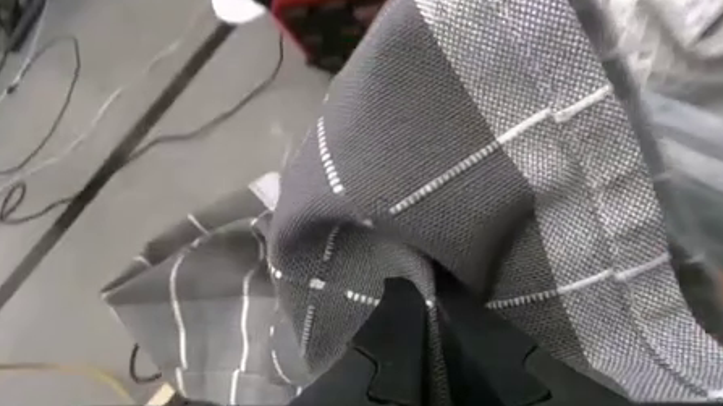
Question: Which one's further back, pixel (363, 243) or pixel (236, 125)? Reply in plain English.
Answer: Pixel (236, 125) is further.

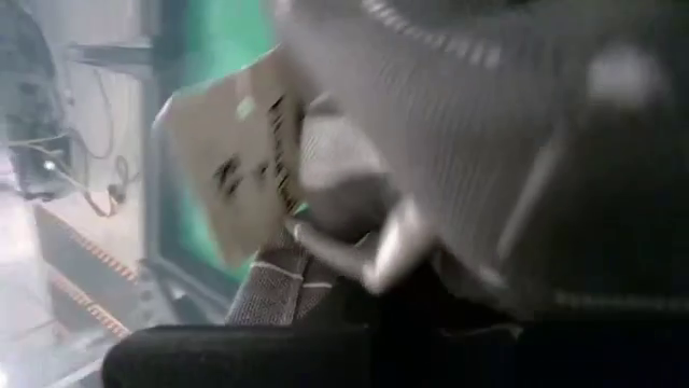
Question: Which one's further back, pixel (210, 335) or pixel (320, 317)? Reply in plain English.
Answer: Pixel (320, 317) is further.

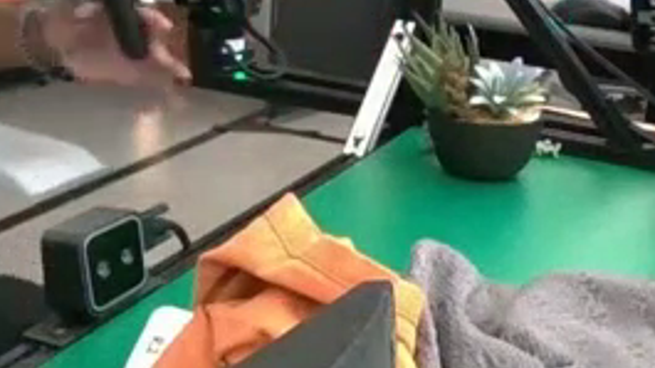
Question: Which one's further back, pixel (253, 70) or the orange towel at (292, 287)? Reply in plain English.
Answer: Pixel (253, 70) is further.

